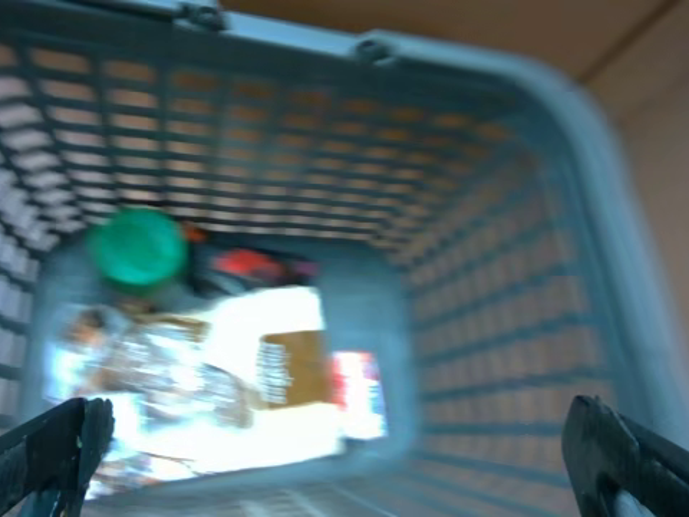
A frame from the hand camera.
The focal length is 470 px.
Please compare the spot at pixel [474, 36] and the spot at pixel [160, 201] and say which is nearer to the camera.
spot at pixel [160, 201]
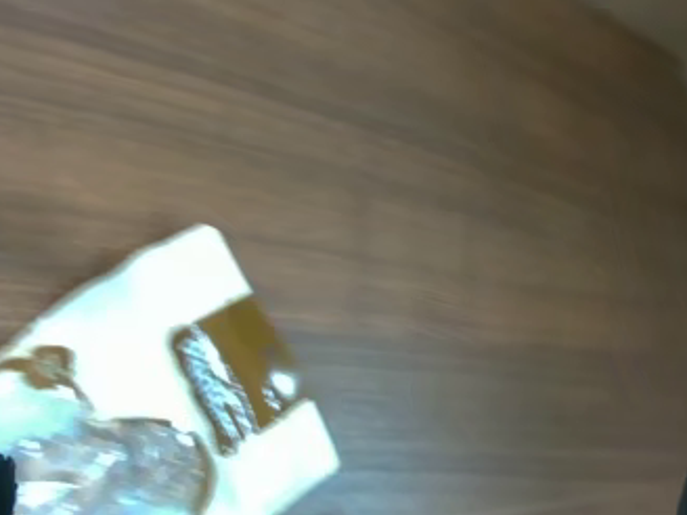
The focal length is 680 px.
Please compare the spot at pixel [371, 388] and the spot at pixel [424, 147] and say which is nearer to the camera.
spot at pixel [371, 388]
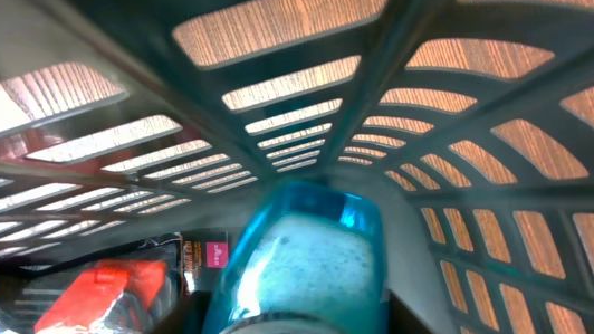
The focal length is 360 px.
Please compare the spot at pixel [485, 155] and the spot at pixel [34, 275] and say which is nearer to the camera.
spot at pixel [485, 155]
